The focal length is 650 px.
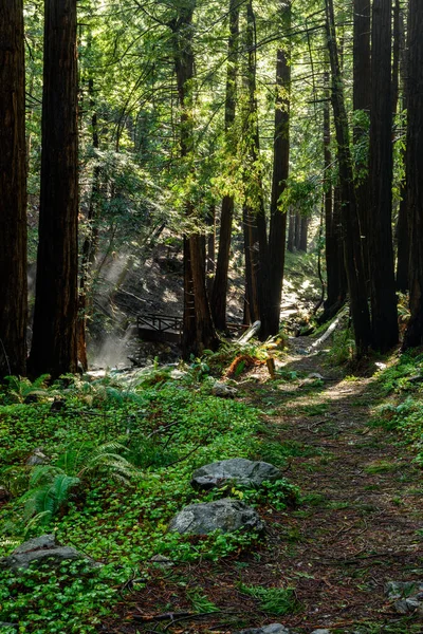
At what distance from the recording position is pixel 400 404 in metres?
8.85

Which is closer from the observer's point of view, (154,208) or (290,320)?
(154,208)

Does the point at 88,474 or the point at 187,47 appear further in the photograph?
the point at 187,47

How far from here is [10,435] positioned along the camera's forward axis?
692 centimetres

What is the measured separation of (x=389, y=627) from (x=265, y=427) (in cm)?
518

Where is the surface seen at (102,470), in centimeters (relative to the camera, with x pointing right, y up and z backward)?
(-93, -131, -552)

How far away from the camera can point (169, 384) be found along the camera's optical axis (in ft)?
33.6

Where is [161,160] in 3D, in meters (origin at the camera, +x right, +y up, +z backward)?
(-1.58, 4.93, -20.44)

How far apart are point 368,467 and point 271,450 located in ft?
3.36

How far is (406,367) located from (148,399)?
4.31 metres

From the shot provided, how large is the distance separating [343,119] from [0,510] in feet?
34.3

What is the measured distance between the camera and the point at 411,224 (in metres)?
11.6

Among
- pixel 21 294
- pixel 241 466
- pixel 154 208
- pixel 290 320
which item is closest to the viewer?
pixel 241 466

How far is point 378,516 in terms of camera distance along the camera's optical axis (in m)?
5.12

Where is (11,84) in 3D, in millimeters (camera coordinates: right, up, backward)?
(-2632, 3063, -8547)

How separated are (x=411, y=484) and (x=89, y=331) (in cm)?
2266

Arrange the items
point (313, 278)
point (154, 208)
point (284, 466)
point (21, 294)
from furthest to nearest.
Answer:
1. point (313, 278)
2. point (154, 208)
3. point (21, 294)
4. point (284, 466)

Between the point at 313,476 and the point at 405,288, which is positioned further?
the point at 405,288

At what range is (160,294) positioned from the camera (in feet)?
113

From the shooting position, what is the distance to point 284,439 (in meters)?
7.93

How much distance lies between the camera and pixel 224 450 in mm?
6465

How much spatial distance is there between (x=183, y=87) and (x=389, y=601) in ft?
42.9

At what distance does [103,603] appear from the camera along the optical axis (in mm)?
3455
